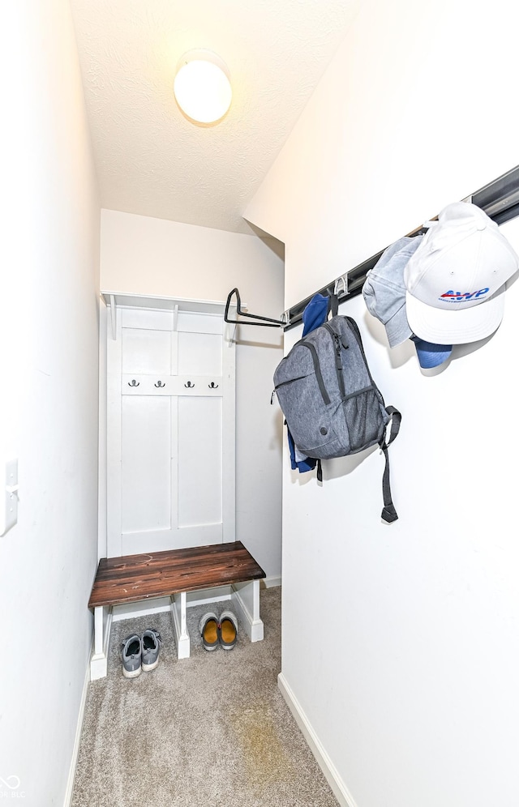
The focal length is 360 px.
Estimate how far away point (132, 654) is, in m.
1.840
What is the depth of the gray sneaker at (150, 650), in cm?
190.4
